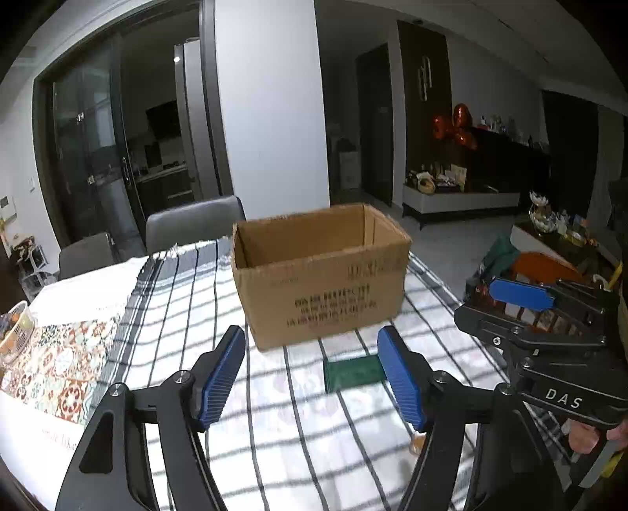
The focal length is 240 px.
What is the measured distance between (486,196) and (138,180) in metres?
4.60

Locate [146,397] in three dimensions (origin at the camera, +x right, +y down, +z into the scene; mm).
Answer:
(-62, 49, 66)

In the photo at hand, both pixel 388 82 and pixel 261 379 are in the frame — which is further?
pixel 388 82

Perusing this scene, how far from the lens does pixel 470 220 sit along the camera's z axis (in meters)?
2.40

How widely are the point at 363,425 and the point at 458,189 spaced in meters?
2.63

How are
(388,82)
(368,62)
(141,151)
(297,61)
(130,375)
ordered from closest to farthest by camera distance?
1. (130,375)
2. (297,61)
3. (388,82)
4. (368,62)
5. (141,151)

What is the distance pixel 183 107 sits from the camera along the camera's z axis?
117.9 centimetres

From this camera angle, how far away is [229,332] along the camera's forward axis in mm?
109

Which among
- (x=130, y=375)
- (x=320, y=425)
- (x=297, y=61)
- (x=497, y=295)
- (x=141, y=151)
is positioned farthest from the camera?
(x=141, y=151)

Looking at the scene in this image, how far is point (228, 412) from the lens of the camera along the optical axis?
0.859 feet

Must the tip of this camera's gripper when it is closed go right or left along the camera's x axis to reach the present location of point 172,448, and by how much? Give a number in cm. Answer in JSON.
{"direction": "left", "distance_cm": 3.9}

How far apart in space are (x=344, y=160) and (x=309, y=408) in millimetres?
3498

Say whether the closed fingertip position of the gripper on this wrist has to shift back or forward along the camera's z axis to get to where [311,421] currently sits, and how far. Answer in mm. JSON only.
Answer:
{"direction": "forward", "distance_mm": 120}

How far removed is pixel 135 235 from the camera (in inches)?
55.25

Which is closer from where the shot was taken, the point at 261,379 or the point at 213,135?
the point at 261,379

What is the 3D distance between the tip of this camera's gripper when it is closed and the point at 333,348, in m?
0.23

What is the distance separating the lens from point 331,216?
16.08 inches

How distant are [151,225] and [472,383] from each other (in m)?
0.94

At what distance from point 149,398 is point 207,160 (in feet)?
5.13

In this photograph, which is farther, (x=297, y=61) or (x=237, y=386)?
(x=297, y=61)

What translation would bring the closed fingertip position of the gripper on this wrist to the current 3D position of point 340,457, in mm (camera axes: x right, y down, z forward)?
(32, 177, 77)

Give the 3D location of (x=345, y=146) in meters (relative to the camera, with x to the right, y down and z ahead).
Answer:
(0.509, -1.834, 3.303)

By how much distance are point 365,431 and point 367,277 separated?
7.69 inches

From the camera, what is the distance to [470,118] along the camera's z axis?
75.38 inches

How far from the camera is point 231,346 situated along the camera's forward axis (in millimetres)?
100

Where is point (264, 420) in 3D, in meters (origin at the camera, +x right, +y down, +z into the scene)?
(-0.059, 0.190, 0.253)

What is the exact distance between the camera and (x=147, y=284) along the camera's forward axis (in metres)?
0.52
